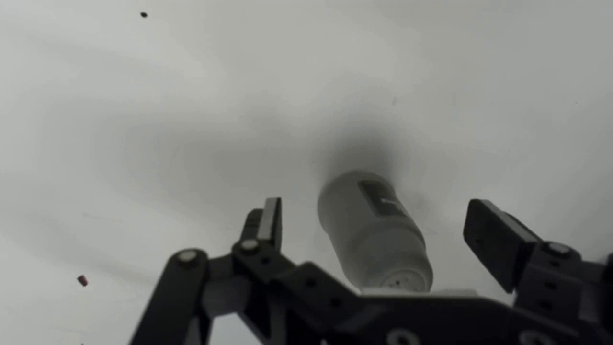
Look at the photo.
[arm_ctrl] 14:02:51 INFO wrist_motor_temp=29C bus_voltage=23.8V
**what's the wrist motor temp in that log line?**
29 C

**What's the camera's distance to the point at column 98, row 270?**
Roughly 192 millimetres

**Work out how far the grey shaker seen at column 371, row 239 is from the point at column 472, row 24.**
Roughly 108 millimetres

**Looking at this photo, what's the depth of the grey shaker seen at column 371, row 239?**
Roughly 135 millimetres

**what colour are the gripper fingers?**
black

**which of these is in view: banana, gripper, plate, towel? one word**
gripper

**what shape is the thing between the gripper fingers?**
roughly cylindrical, rounded end

